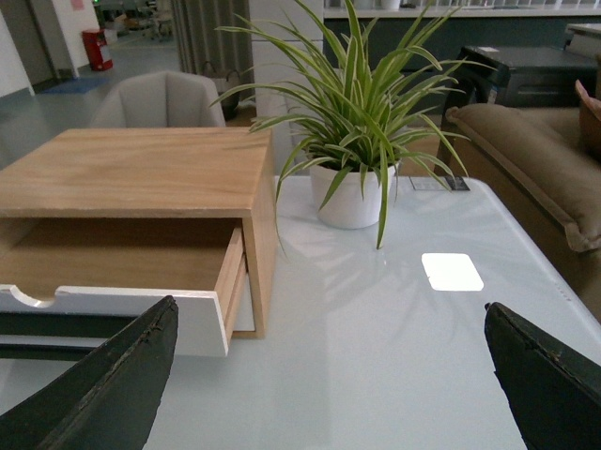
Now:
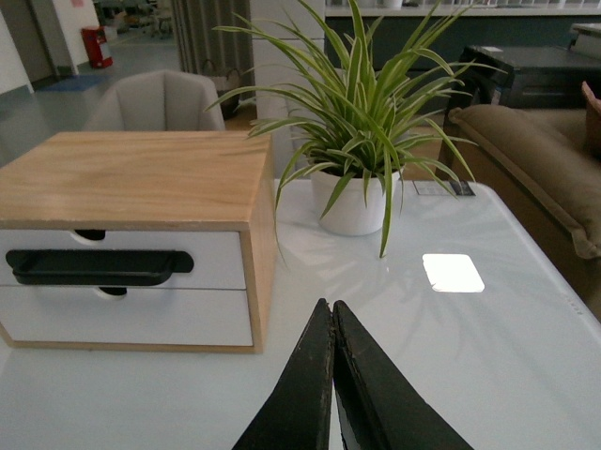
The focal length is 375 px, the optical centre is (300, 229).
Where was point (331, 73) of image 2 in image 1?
[328, 72]
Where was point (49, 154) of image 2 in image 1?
[58, 149]
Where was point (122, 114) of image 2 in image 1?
[125, 114]
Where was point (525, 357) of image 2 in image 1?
hidden
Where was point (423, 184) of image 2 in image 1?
[420, 179]
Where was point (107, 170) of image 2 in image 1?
[115, 163]
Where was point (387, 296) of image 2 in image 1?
[383, 285]
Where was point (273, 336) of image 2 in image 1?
[274, 322]
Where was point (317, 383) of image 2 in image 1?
on the gripper
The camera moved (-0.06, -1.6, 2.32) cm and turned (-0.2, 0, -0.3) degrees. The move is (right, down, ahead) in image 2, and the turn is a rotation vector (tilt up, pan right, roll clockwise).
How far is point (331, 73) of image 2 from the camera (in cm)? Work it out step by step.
Match in image 1: (328, 72)
Lens distortion: small
Without the rotation = (328, 72) rotated by (0.2, 0, 0.3) degrees = (329, 71)
Shift in x = 329 - 331 = -2 px, too small to triangulate
Estimated depth ≈ 61.8 cm
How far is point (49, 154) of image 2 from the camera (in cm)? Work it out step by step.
Match in image 1: (58, 149)
Lens distortion: small
Without the rotation = (58, 149) rotated by (0.2, 0, 0.3) degrees = (58, 146)
Shift in x = 58 - 49 = 9 px, too small to triangulate
Estimated depth ≈ 53.1 cm
